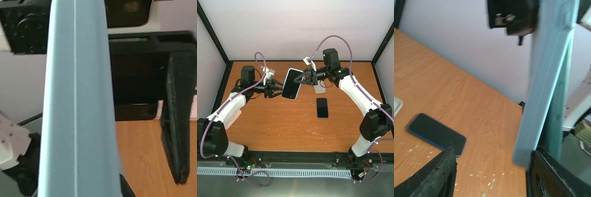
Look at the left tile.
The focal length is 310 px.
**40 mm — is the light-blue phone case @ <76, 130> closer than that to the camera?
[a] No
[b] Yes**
a

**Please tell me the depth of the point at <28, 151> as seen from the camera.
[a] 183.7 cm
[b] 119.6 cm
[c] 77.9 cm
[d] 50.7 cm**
d

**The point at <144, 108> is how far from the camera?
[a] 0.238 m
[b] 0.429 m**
a

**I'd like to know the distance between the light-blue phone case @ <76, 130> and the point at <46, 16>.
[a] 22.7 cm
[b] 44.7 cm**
a

